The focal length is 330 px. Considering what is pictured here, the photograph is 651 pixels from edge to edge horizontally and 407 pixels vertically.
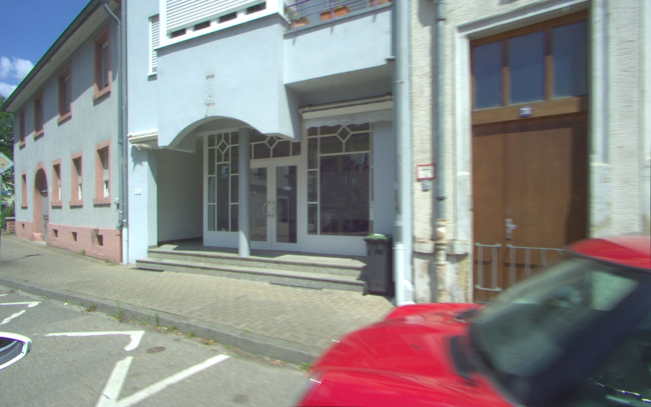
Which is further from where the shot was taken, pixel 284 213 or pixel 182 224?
pixel 182 224

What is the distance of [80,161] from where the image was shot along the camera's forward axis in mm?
11730

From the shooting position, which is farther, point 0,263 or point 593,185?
point 0,263

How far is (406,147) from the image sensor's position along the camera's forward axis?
15.8 feet

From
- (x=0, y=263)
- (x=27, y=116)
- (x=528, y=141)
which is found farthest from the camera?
(x=27, y=116)

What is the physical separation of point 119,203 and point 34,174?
1108 cm

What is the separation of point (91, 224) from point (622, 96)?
12461 millimetres

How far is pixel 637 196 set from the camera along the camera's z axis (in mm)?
3558

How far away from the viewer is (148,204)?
8.21 m

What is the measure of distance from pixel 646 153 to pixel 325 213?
511cm

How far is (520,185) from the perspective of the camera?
427cm

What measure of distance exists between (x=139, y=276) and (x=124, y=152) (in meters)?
3.26

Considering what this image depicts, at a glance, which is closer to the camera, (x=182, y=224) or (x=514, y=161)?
(x=514, y=161)

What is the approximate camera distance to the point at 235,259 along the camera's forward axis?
696 centimetres

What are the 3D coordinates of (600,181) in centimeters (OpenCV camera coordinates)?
(306, -30, 371)

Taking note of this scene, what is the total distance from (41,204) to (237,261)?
14.7 metres

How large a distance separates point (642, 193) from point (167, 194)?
32.0 feet

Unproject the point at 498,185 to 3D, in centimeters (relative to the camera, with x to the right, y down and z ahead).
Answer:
(229, -31, 440)

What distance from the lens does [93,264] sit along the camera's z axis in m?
8.67

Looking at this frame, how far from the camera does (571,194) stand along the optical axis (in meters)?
4.00

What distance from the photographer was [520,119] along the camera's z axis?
4226 mm

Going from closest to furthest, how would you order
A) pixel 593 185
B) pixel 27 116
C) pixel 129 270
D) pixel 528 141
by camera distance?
pixel 593 185
pixel 528 141
pixel 129 270
pixel 27 116

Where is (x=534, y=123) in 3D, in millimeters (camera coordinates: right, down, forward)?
(2620, -1033, 4179)
